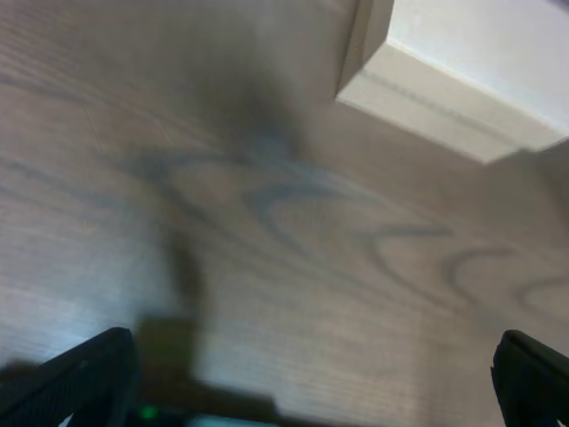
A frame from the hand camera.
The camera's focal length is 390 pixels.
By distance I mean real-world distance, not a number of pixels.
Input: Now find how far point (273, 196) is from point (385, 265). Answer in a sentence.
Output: Between point (385, 265) and point (273, 196), the distance is 12.6 cm.
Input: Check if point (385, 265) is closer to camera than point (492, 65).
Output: No
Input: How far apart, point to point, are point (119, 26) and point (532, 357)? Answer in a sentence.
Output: From point (119, 26) to point (532, 357) it is 36.5 cm.
